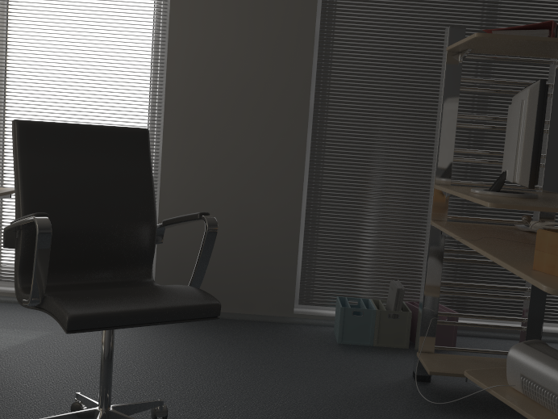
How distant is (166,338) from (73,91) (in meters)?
1.56

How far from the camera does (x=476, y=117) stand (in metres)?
3.13

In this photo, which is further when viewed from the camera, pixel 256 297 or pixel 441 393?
pixel 256 297

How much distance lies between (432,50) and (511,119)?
4.41ft

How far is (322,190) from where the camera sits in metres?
4.06

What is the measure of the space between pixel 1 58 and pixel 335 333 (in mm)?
2403

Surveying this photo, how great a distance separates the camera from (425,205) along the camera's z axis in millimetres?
4072

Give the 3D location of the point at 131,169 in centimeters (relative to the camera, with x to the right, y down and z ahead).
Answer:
(-53, -14, 256)

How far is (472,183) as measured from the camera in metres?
3.16

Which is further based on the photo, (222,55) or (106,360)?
(222,55)

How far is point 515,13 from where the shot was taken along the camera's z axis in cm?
397

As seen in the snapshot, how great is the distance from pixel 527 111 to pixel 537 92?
0.23 feet

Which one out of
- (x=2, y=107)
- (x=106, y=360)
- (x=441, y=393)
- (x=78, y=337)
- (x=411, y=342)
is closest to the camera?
(x=106, y=360)

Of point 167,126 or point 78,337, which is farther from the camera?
point 167,126

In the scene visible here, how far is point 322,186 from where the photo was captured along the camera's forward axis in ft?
13.3

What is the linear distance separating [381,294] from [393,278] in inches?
4.4

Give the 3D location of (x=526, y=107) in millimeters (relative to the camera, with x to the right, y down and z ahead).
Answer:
(850, -349, 2478)

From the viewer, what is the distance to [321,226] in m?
4.08

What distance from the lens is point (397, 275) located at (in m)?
4.12

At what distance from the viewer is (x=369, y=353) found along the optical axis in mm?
3600

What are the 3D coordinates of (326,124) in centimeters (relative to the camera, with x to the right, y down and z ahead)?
(27, -48, 403)

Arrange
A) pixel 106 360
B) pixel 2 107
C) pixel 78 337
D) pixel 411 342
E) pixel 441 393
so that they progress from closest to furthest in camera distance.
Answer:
pixel 106 360
pixel 441 393
pixel 78 337
pixel 411 342
pixel 2 107

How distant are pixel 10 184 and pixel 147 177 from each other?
1.80m
